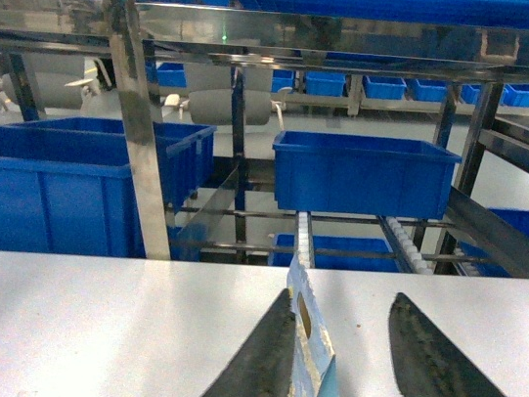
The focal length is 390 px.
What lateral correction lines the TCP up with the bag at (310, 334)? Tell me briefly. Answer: About 0.009 m to the left, I think.
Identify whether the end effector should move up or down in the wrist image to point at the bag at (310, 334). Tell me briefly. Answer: The gripper should go down.
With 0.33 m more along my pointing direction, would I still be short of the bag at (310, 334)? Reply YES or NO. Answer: NO
